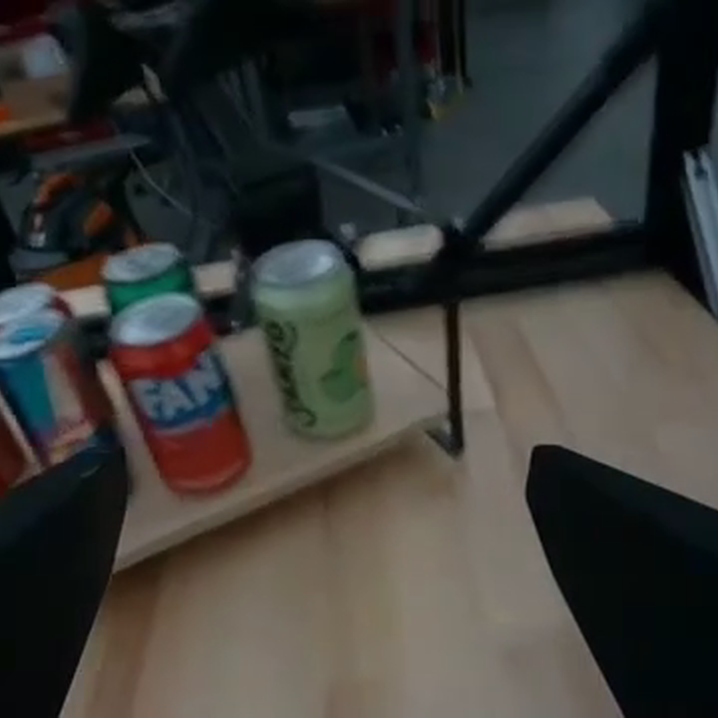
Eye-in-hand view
<question>Is the green beverage can at 304,280 within 5 centimetres of the gripper's line of approach? True or false?</question>
<answer>True</answer>
<question>find the forward offset of the green beverage can at 304,280 from the fingertips along the gripper's axis
Roughly is fine. Say it as you would aloud.</question>
<answer>Twenty-eight centimetres</answer>
